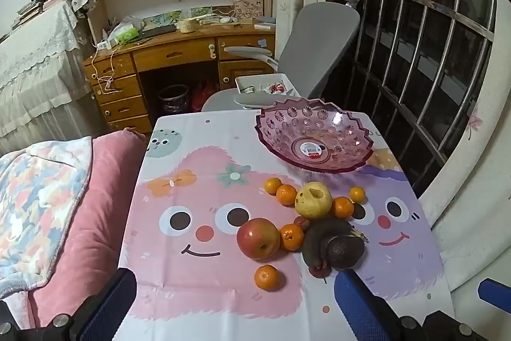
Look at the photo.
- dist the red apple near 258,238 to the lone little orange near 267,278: 6.3 centimeters
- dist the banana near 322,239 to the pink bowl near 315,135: 31.2 centimeters
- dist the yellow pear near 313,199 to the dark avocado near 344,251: 10.5 centimeters
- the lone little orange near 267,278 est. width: 4.2 centimeters
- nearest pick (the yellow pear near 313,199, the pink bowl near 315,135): the yellow pear
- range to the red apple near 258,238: 35.5 centimeters
